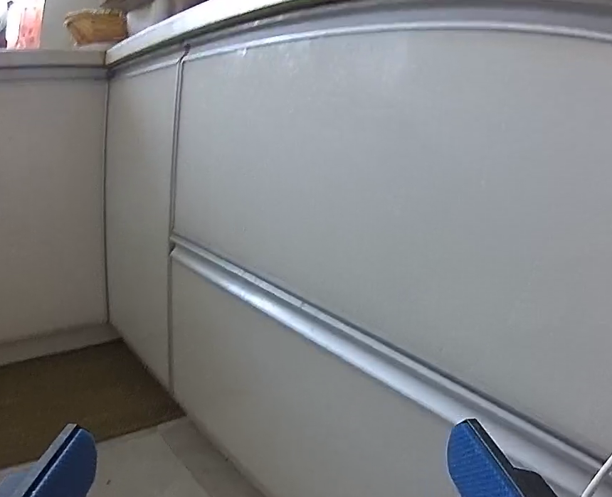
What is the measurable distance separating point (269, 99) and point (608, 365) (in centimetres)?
43.7

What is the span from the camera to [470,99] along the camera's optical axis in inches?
12.47

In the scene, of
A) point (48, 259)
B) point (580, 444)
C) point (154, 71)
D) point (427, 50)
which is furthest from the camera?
point (48, 259)

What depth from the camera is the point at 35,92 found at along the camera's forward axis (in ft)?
2.63

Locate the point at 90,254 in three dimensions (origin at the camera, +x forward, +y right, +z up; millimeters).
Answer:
(990, -527, -4)

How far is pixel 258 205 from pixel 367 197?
16.9cm

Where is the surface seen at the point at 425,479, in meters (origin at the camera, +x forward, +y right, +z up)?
(0.368, 0.120, -0.217)

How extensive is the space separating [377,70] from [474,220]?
164 mm

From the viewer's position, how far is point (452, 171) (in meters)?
0.34

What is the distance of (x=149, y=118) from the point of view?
74.9 cm

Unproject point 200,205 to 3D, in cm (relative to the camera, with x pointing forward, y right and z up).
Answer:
(63.4, -15.4, 6.6)

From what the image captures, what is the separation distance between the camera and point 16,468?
23.92 inches

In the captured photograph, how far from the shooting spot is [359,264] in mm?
421

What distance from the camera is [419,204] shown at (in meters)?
0.36

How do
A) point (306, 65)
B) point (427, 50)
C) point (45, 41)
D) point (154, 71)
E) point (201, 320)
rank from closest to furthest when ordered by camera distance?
1. point (427, 50)
2. point (306, 65)
3. point (201, 320)
4. point (154, 71)
5. point (45, 41)

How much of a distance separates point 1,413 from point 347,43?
37.63 inches

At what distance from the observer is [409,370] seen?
37.5 cm

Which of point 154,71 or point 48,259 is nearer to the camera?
point 154,71

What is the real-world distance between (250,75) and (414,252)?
0.31 meters

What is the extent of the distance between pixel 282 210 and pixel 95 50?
711 millimetres

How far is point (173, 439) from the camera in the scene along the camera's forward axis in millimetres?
786

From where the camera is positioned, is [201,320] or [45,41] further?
[45,41]

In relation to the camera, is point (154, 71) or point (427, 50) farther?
point (154, 71)
